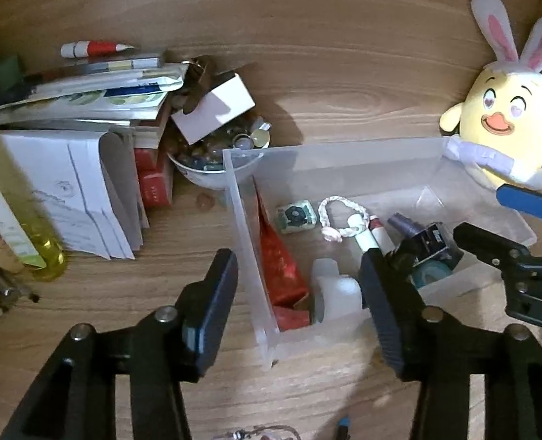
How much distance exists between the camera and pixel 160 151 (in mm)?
268

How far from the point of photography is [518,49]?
0.27 m

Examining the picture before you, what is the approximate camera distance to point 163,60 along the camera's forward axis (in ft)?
0.81

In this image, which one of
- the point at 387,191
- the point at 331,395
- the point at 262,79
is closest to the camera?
the point at 331,395

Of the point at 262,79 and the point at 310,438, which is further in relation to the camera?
the point at 262,79

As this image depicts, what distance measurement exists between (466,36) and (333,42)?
0.664 ft

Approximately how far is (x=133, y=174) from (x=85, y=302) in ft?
0.41

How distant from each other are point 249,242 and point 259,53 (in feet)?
0.71

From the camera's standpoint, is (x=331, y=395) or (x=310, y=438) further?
(x=331, y=395)

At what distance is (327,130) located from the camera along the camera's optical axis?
38.6cm

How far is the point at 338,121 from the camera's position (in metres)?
0.38

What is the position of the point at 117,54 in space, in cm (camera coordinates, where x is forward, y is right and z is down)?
(24.0, -15.7, -15.6)

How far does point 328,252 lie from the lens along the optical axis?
0.925 ft

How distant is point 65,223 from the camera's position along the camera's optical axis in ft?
0.73

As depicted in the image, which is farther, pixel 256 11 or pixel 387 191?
pixel 387 191

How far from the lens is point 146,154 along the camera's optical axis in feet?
0.79

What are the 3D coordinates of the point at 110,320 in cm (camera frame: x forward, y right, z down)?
(22.3, -13.6, 8.9)

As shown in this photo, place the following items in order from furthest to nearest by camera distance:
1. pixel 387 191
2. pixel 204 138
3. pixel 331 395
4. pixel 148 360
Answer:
pixel 387 191 > pixel 204 138 > pixel 331 395 > pixel 148 360

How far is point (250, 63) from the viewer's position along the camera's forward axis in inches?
11.80

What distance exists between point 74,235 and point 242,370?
0.18m

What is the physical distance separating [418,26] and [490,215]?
0.24 metres

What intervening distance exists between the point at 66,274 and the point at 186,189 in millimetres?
161

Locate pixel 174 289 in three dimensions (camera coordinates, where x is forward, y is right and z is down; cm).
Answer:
(25.0, -8.3, 6.1)
